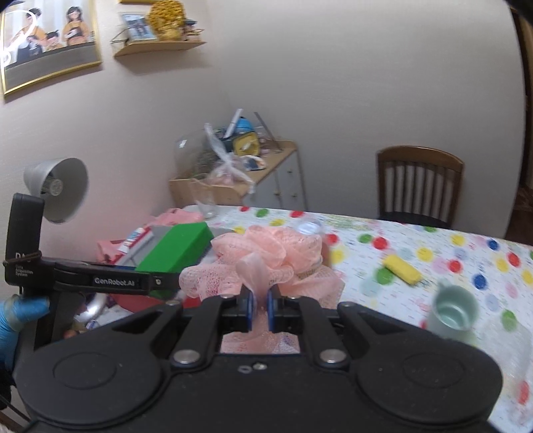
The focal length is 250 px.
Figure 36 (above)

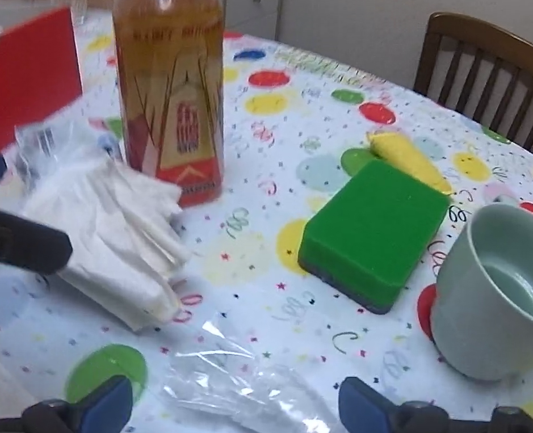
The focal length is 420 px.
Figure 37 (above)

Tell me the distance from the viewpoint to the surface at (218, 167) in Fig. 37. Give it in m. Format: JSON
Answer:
{"estimate_m": 0.30}
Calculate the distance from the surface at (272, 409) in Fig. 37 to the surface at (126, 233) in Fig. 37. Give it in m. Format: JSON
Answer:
{"estimate_m": 0.12}
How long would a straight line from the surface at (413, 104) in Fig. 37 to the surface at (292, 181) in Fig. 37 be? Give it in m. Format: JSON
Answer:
{"estimate_m": 0.24}
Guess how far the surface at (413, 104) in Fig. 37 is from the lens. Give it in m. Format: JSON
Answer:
{"estimate_m": 0.48}
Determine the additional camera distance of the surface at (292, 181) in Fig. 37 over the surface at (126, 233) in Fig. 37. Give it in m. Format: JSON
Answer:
{"estimate_m": 0.12}
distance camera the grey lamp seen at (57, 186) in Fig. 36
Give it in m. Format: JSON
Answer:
{"estimate_m": 0.38}
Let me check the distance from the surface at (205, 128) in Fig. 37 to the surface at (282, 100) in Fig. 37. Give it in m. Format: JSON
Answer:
{"estimate_m": 0.19}
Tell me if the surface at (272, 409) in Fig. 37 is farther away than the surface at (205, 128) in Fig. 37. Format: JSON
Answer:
{"estimate": false}
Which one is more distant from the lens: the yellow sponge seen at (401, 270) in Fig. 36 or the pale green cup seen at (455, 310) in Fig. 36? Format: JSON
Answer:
{"estimate": "yellow sponge"}
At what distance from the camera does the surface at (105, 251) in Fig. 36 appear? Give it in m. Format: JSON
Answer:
{"estimate_m": 0.70}
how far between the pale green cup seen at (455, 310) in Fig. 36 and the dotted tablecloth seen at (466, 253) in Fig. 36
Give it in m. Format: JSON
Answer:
{"estimate_m": 0.21}
